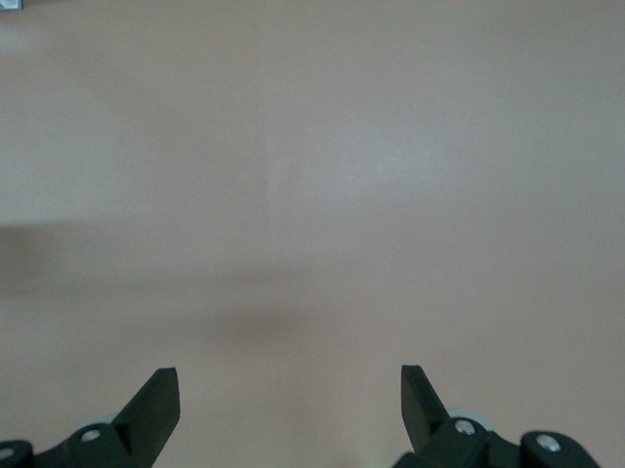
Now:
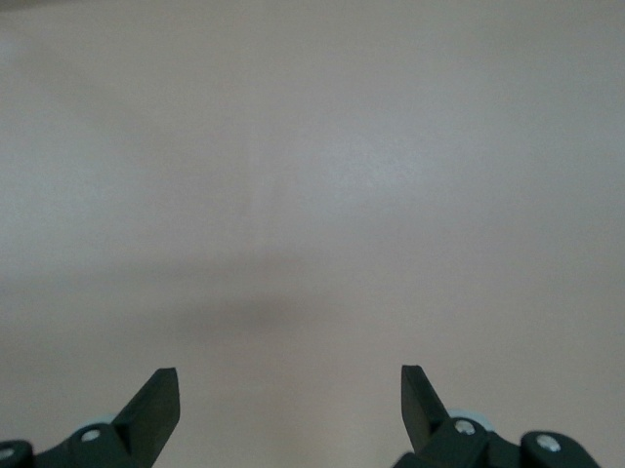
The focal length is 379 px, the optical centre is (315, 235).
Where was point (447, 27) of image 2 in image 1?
[455, 19]
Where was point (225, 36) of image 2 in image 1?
[244, 27]
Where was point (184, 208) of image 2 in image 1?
[203, 190]
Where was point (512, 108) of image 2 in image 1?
[516, 96]
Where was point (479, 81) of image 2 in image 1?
[485, 70]
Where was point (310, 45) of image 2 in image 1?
[324, 36]
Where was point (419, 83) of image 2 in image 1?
[428, 72]
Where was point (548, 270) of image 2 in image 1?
[550, 251]
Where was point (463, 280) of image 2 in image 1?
[469, 260]
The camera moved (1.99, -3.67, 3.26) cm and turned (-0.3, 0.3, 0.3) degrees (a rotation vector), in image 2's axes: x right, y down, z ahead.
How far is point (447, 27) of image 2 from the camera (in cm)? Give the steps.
In image 1: (455, 19)
Lens distortion: small
With the camera's turn undone = (455, 19) rotated by (0.3, -0.3, -0.3) degrees = (452, 16)
Parallax in y = 16 - 27 = -11 px
Pixels from centre = 16 - 235 = -219 px
Depth = (focal length * move down - pixels from centre * move ahead) / parallax = (379 * (-3.67) - (-219) * 3.26) / (-11) = (-1390.93 - (-713.94)) / (-11) = -676.99 / (-11) = 61.5 cm
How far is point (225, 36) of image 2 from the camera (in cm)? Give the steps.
In image 1: (244, 27)
Lens distortion: small
With the camera's turn undone = (244, 27) rotated by (0.3, -0.3, -0.3) degrees = (241, 25)
Parallax in x = 241 - 225 = 16 px
Pixels from centre = 241 - 315 = -74 px
Depth = (focal length * move right - pixels from centre * move ahead) / parallax = (379 * 1.99 - (-74) * 3.26) / 16 = (754.21 - (-241.24)) / 16 = 995.45 / 16 = 62.2 cm
